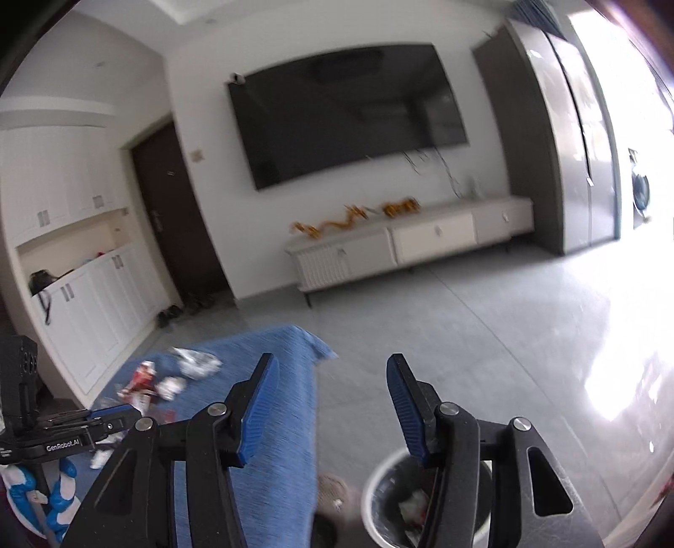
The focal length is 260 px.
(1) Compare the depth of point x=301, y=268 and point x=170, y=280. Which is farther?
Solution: Point x=170, y=280.
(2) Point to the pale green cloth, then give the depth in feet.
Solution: Not found.
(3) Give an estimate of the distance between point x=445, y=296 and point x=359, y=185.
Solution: 3.0 ft.
